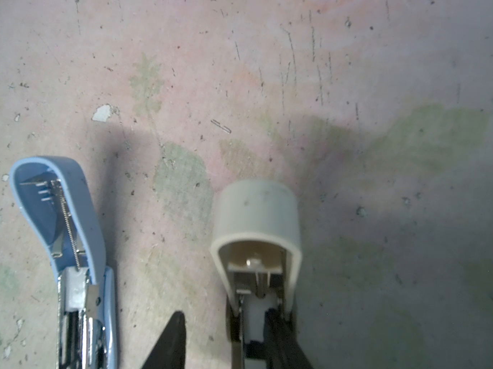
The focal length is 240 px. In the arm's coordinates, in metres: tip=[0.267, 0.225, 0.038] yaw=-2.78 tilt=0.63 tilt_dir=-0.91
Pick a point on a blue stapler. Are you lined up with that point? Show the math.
Blue stapler: at (72, 258)
Where the gripper would land, going straight down: (222, 316)
Offset right in the image ≈ -0.076 m
Offset up in the image ≈ 0.020 m
Image right, in the arm's axes = (cos(yaw), sin(yaw)) = (cos(-2.78), sin(-2.78)) = (-0.935, -0.354)
Image up, in the arm's axes = (-sin(yaw), cos(yaw)) = (0.354, -0.935)
Move = offset right * image right + offset up * image up = -0.076 * (-0.935, -0.354) + 0.020 * (0.354, -0.935) = (0.078, 0.008) m
Goal = tip + move = (0.267, 0.225) + (0.078, 0.008) = (0.345, 0.233) m
Length of the move = sqrt(0.078^2 + 0.008^2) = 0.078 m
Lined up (within 0.02 m)? 0.078 >= 0.02, so no
